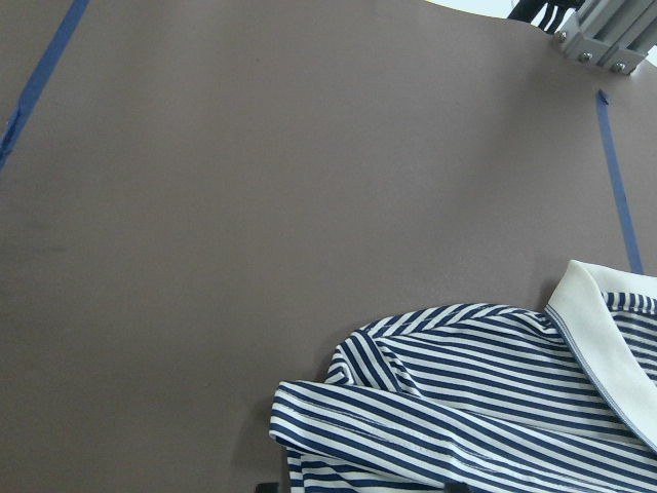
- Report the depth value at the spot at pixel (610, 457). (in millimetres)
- 256 millimetres
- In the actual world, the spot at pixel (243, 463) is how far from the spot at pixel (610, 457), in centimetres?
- 19.5 centimetres
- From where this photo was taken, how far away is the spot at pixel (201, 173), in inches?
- 11.1 inches
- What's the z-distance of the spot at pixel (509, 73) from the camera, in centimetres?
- 38.5 centimetres
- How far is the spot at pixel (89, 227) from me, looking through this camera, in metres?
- 0.252 metres
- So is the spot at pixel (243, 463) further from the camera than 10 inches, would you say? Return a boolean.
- False
